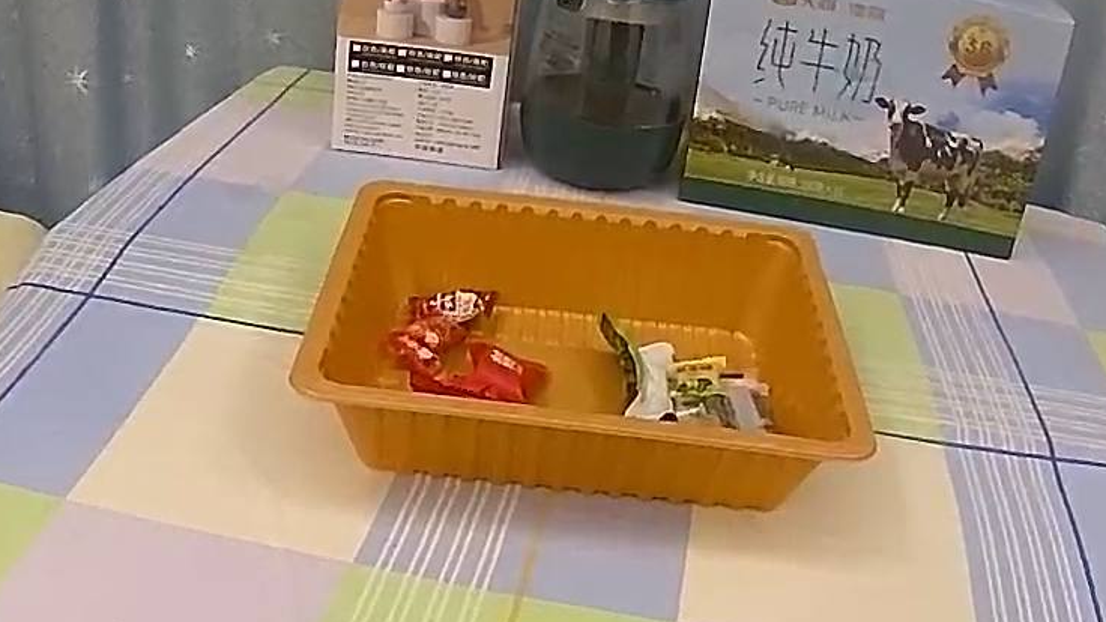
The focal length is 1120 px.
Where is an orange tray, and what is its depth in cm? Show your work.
Position in the image: (583, 460)
Edge pixels: (309, 316), (859, 379)
Apparent size = sqrt((859 - 309)^2 + (379 - 316)^2) = 554 px
True size ≈ 28.0 cm
Depth = focal length * true size / apparent size = 1120 * 28.0 / 554 = 56.6 cm
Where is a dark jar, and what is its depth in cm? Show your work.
Position in the image: (609, 69)
Edge pixels: (533, 68), (677, 76)
Apparent size = sqrt((677 - 533)^2 + (76 - 68)^2) = 144 px
True size ≈ 10.9 cm
Depth = focal length * true size / apparent size = 1120 * 10.9 / 144 = 84.8 cm
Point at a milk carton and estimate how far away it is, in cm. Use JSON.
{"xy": [876, 99], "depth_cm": 78.6}
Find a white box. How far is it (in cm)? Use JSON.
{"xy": [436, 54], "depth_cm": 82.6}
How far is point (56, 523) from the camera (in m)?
0.510
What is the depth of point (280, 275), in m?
0.712
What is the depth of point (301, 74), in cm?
101.7
